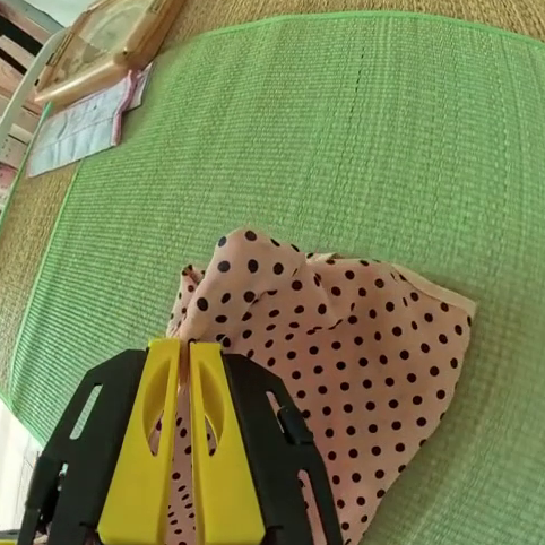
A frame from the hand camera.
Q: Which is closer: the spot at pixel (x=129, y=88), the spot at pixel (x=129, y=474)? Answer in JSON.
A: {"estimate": "spot at pixel (x=129, y=474)"}
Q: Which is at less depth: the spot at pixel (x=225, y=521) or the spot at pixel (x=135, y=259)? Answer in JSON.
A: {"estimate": "spot at pixel (x=225, y=521)"}
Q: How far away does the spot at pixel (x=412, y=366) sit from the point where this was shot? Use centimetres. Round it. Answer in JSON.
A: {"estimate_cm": 21}
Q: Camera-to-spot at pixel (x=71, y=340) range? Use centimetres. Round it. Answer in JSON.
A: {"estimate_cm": 36}
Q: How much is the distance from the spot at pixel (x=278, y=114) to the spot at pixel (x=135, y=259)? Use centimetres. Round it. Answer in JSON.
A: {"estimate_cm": 24}
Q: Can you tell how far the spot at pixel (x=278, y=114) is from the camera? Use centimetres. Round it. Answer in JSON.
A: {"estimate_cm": 35}
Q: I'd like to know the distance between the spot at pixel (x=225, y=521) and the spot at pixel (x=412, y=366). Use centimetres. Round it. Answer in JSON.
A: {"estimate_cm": 19}
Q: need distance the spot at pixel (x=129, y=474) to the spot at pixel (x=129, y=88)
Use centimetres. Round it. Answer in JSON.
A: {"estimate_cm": 57}
